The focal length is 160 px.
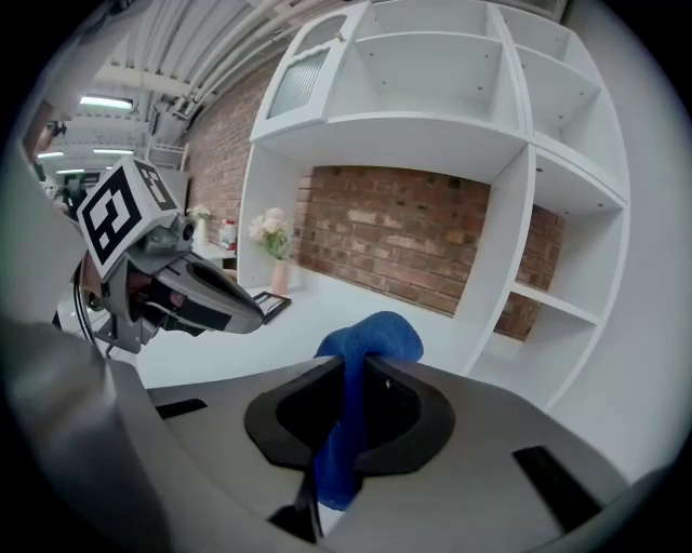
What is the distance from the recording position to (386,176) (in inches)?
21.15

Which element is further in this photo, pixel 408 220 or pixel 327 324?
pixel 408 220

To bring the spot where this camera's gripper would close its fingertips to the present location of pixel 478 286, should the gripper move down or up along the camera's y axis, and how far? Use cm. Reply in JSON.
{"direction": "up", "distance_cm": 2.7}

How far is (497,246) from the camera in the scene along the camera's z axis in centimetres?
26.4

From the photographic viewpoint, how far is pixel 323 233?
0.69 m

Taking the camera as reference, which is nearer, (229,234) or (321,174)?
(321,174)

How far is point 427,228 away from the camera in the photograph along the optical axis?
20.27 inches

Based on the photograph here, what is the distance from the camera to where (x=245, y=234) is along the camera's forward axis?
48.4cm

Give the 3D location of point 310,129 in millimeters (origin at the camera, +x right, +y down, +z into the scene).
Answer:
(-102, -355, 312)

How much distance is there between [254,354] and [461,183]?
74.3 centimetres

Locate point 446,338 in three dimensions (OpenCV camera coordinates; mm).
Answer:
(288, 196, 448)

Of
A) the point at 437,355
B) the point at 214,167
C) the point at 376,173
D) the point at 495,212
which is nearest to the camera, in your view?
the point at 495,212

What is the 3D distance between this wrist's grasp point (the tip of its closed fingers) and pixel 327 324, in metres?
0.36

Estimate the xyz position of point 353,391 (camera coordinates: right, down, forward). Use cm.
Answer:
(0.0, 8.0, 9.9)

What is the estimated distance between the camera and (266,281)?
617 mm

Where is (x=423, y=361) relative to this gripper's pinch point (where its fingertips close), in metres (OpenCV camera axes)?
(0.185, 0.165, 0.261)

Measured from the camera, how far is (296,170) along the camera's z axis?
1.862 feet

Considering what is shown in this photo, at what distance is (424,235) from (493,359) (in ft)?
1.49

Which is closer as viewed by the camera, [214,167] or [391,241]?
[391,241]

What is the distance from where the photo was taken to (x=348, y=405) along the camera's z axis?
0.10 meters

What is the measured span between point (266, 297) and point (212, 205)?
1.37 meters

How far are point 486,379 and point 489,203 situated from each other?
46.0 cm

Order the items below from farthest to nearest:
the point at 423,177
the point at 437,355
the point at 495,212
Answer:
the point at 423,177, the point at 437,355, the point at 495,212

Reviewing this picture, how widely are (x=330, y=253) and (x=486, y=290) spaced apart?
1.855ft

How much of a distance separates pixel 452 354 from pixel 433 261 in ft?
1.00

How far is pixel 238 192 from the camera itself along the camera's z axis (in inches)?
36.84

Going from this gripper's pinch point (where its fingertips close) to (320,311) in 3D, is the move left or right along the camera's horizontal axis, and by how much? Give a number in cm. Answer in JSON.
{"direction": "left", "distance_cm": 9.7}
